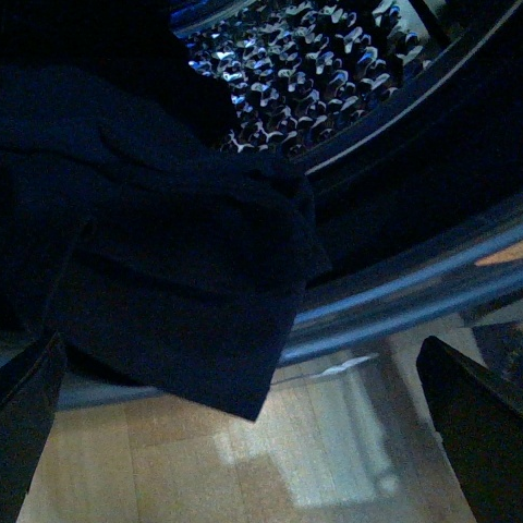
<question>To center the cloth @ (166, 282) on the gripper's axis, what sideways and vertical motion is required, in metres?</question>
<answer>0.027 left / 0.056 down</answer>
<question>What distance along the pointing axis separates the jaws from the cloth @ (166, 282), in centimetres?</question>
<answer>11.7</answer>
